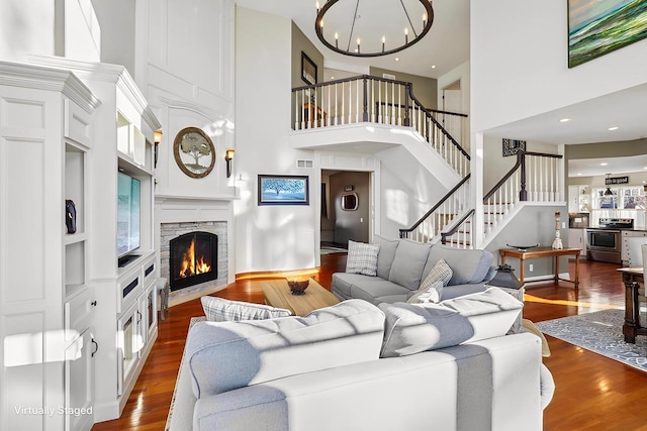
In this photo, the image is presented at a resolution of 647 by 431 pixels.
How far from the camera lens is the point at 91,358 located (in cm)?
204

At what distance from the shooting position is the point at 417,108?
6668 millimetres

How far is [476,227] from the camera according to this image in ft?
18.0

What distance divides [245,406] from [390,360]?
0.57 metres

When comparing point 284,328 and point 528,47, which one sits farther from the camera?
point 528,47

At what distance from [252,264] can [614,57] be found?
604 cm

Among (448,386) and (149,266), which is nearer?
(448,386)

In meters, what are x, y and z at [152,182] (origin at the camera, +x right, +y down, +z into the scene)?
(-1.81, -0.35, 3.36)

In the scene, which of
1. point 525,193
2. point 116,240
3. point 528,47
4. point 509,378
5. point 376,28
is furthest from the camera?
point 376,28

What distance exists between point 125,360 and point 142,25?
13.6 feet

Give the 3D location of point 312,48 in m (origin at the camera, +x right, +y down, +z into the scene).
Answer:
(-0.25, -3.97, 7.57)

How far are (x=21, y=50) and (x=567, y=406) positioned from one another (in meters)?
4.33

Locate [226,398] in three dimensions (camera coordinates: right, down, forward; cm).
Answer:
(-29, 55, 96)

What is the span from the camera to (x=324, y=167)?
22.7 feet

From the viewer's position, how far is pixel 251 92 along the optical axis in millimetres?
6199

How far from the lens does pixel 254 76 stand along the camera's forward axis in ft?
20.4

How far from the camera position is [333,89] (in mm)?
8898

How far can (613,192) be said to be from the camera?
9.70m

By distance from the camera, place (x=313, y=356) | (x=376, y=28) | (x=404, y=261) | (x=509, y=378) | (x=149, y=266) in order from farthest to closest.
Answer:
(x=376, y=28), (x=404, y=261), (x=149, y=266), (x=509, y=378), (x=313, y=356)

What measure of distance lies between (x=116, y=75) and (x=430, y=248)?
130 inches

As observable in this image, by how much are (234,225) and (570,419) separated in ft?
17.2

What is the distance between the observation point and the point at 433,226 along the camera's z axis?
6730 millimetres

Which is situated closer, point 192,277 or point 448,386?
point 448,386
